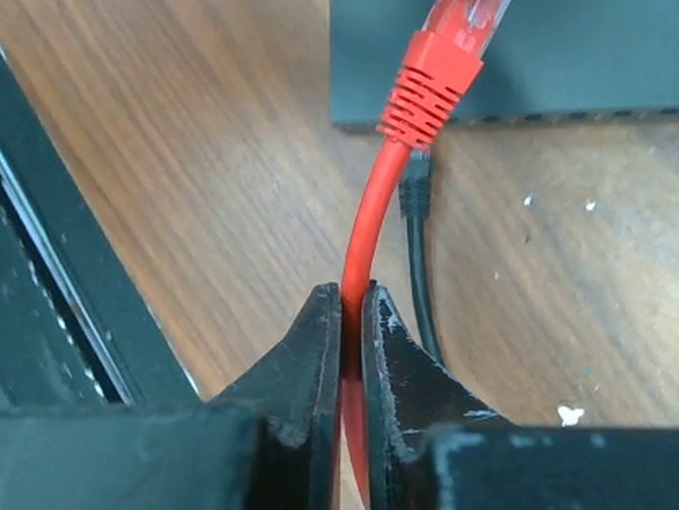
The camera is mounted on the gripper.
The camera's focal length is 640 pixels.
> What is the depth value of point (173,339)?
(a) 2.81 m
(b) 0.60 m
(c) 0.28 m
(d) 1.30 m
c
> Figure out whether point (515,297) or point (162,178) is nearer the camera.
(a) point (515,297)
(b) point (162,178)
a
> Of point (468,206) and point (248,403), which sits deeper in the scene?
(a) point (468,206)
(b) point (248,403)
a
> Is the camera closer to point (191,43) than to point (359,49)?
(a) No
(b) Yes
a
